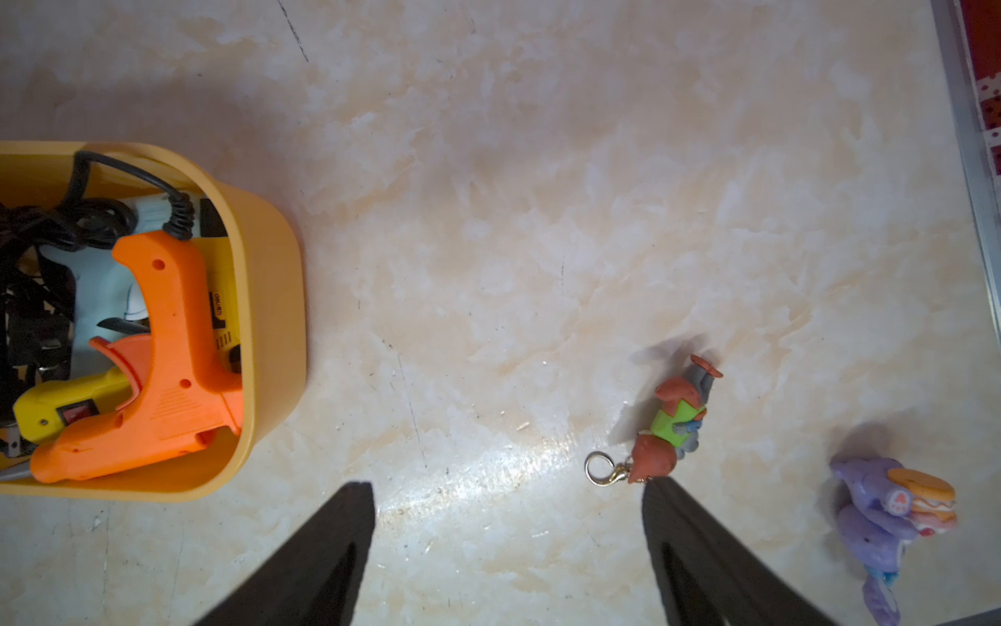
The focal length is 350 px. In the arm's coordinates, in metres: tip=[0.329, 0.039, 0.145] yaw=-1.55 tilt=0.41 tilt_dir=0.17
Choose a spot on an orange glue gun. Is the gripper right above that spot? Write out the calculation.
Orange glue gun: at (185, 400)
Spot straight below the gripper: (517, 376)
Gap right in the image ~ -0.172 m
Gap up in the image ~ -0.001 m
Image right, in the arm's axes = (cos(yaw), sin(yaw)) = (cos(-1.55), sin(-1.55)) = (0.021, -1.000)
Image up, in the arm's axes = (-sin(yaw), cos(yaw)) = (1.000, 0.021)
Move = gap right * image right + gap up * image up = -0.172 * (0.021, -1.000) + (-0.001) * (1.000, 0.021) = (-0.005, 0.172) m
New position = tip + move = (0.329, 0.039) + (-0.005, 0.172) = (0.324, 0.211) m
Distance to move = sqrt((-0.005)**2 + 0.172**2) = 0.172 m
Lined up (within 0.02 m)? 0.172 >= 0.02, so no
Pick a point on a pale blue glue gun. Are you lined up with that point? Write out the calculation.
Pale blue glue gun: at (109, 296)
Spot straight below the gripper: (517, 376)
Gap right in the image ~ -0.245 m
Gap up in the image ~ 0.048 m
Image right, in the arm's axes = (cos(yaw), sin(yaw)) = (cos(-1.55), sin(-1.55)) = (0.021, -1.000)
Image up, in the arm's axes = (-sin(yaw), cos(yaw)) = (1.000, 0.021)
Move = gap right * image right + gap up * image up = -0.245 * (0.021, -1.000) + 0.048 * (1.000, 0.021) = (0.043, 0.246) m
New position = tip + move = (0.329, 0.039) + (0.043, 0.246) = (0.372, 0.285) m
Distance to move = sqrt(0.043**2 + 0.246**2) = 0.250 m
Lined up (within 0.02 m)? 0.250 >= 0.02, so no
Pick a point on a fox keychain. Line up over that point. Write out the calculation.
Fox keychain: at (662, 446)
Spot straight below the gripper: (517, 376)
Gap right in the image ~ 0.090 m
Gap up in the image ~ -0.035 m
Image right, in the arm's axes = (cos(yaw), sin(yaw)) = (cos(-1.55), sin(-1.55)) = (0.021, -1.000)
Image up, in the arm's axes = (-sin(yaw), cos(yaw)) = (1.000, 0.021)
Move = gap right * image right + gap up * image up = 0.090 * (0.021, -1.000) + (-0.035) * (1.000, 0.021) = (-0.033, -0.091) m
New position = tip + move = (0.329, 0.039) + (-0.033, -0.091) = (0.296, -0.052) m
Distance to move = sqrt((-0.033)**2 + (-0.091)**2) = 0.097 m
Lined up before moving (within 0.02 m)? 0.097 >= 0.02, so no
